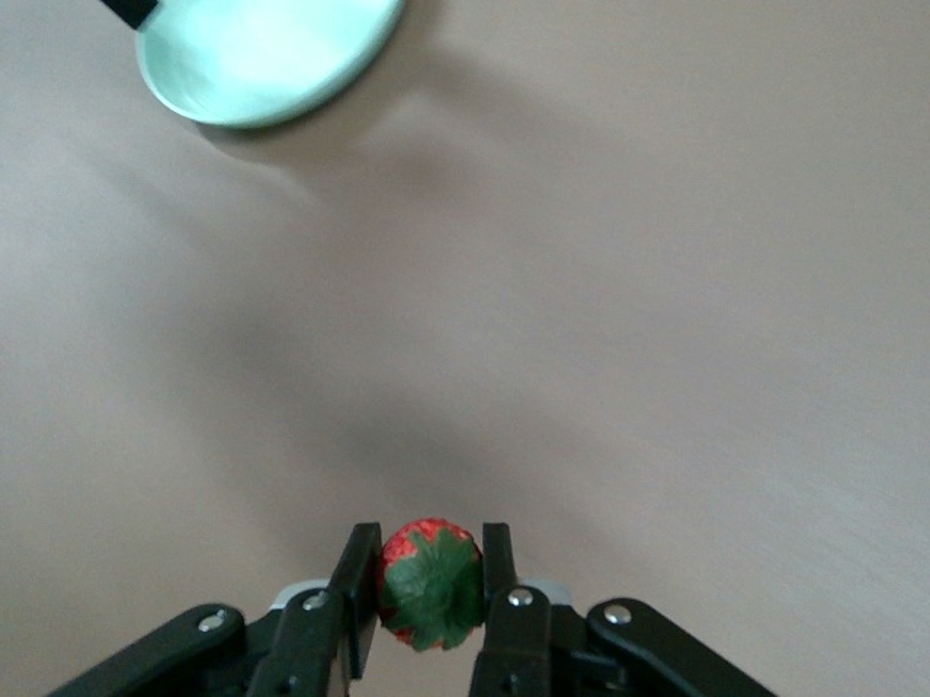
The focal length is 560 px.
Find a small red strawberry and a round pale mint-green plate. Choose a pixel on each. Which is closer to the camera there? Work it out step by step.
Small red strawberry: at (430, 596), depth ≈ 13.5 cm
Round pale mint-green plate: at (234, 64), depth ≈ 35.7 cm
Compare the depths: 13.5 < 35.7
Closer: small red strawberry
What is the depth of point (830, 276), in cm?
22.7
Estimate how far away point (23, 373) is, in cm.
35.9
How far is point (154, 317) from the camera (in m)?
0.337
